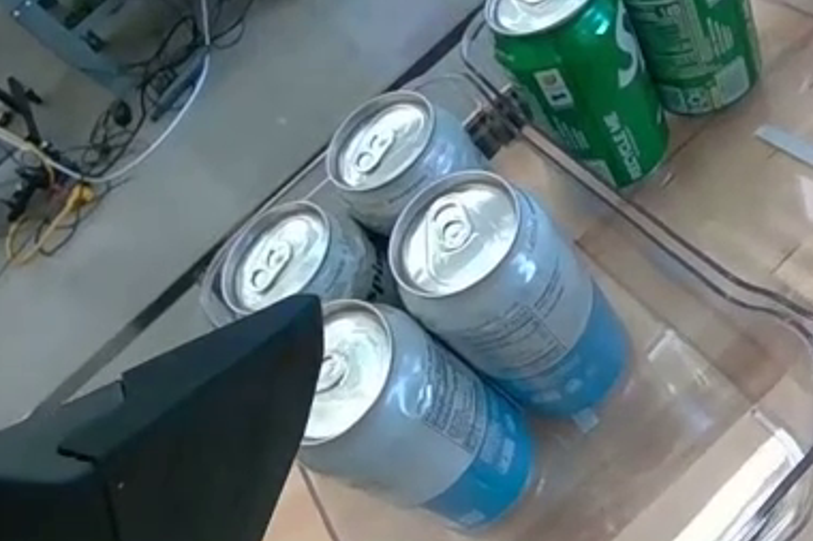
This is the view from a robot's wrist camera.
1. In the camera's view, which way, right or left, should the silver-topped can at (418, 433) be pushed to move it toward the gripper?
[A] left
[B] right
B
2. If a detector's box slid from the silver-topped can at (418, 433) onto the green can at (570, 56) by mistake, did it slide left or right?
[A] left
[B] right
B
